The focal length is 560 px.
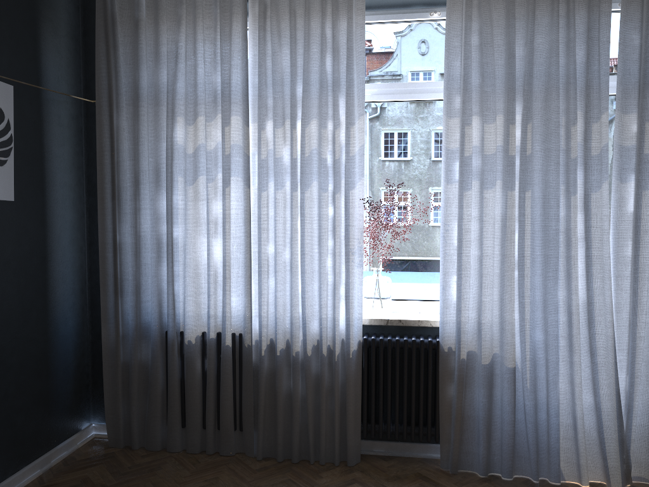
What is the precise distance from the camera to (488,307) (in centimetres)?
306

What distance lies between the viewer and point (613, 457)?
2.97m

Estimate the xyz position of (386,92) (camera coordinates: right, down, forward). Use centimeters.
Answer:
(38, -99, 347)

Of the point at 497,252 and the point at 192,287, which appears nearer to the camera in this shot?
the point at 497,252

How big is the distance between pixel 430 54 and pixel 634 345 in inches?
79.6

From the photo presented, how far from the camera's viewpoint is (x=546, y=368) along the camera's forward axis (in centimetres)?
304

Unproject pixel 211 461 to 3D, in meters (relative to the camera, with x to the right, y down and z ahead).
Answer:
(-0.67, 1.23, 3.31)

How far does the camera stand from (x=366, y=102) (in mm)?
3513

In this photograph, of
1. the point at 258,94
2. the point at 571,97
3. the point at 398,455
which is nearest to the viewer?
the point at 571,97

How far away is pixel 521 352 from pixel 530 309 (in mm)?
236

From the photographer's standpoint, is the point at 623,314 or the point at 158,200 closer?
the point at 623,314

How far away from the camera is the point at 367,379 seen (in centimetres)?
333

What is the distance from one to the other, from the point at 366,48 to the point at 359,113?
0.60 meters

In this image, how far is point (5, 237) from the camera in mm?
2891

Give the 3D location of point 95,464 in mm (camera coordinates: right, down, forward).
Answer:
(-1330, 1230, 3263)

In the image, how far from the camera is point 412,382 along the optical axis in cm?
321

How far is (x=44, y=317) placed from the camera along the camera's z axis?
321cm

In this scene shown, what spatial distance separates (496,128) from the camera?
9.95 feet

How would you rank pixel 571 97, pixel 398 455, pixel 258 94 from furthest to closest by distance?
pixel 398 455, pixel 258 94, pixel 571 97

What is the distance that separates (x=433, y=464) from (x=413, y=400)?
1.34 feet

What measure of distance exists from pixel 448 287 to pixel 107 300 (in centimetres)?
204

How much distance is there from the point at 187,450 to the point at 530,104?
2790 mm

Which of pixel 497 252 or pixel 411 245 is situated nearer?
pixel 497 252
